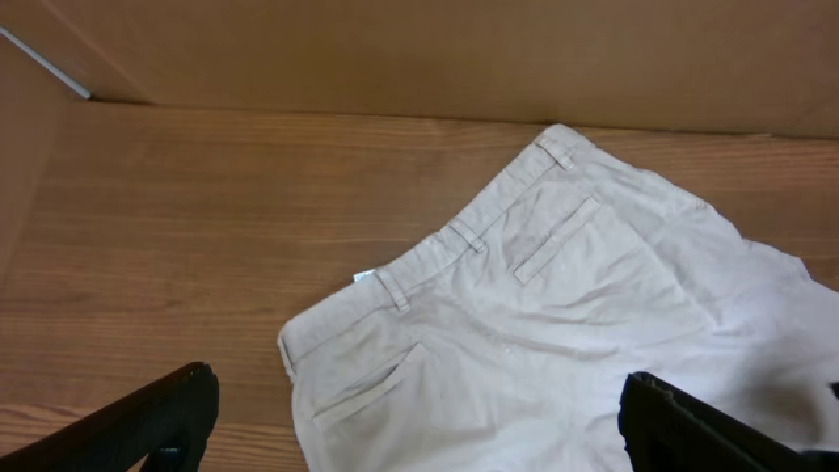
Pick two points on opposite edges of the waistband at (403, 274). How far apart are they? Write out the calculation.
Real size ≈ 44.6 cm
Edge pixels: (284, 363), (585, 139)
Apparent size = √((585 − 284)² + (363 − 139)²) = 375 px
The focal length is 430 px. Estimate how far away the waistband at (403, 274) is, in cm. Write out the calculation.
Distance from the camera = focal length × real size ÷ apparent size = 430 × 44.6 ÷ 375 = 51.1 cm
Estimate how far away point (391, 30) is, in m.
0.408
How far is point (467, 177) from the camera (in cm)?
52.5
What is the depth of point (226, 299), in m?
0.484
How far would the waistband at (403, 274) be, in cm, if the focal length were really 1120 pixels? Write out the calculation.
Distance from the camera = focal length × real size ÷ apparent size = 1120 × 44.6 ÷ 375 = 133.2 cm
